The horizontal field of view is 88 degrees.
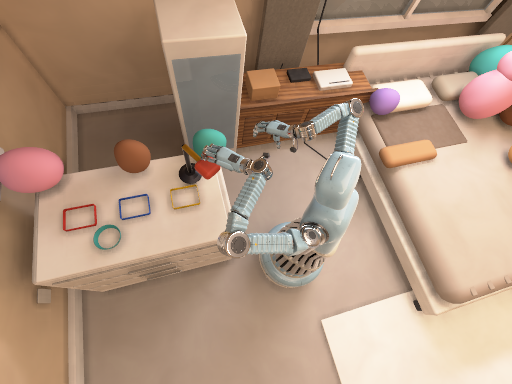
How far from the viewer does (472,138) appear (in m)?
2.283

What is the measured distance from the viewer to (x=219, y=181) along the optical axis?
1466 mm

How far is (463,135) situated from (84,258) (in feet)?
9.551

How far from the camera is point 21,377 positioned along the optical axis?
1.241 m

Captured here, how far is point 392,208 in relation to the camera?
2.147m

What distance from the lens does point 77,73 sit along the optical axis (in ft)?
6.702

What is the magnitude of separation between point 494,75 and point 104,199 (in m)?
2.855

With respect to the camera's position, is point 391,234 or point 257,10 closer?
point 257,10

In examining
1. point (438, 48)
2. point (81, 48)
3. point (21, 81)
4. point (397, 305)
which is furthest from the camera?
point (438, 48)

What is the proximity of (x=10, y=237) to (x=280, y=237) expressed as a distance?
4.613ft

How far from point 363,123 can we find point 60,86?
251.9 cm

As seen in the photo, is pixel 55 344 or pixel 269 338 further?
pixel 269 338

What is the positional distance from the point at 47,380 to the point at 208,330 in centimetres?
89.7

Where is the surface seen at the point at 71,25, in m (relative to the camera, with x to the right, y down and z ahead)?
(-1.212, -1.093, 1.727)

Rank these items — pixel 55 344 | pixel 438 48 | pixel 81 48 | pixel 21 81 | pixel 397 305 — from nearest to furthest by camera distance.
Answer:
pixel 55 344
pixel 21 81
pixel 81 48
pixel 397 305
pixel 438 48

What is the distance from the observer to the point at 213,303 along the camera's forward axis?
1914mm

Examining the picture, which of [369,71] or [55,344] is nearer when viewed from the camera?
[55,344]

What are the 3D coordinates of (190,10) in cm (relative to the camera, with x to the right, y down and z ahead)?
(-33.3, -92.2, 133.5)

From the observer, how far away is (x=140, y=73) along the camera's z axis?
2.189 metres

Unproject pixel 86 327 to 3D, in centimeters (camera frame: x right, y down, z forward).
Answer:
(-113.7, 90.9, 176.4)

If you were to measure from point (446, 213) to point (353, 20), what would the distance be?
5.638 feet

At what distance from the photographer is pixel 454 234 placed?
1.897 meters

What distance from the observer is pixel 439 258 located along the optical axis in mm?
1837
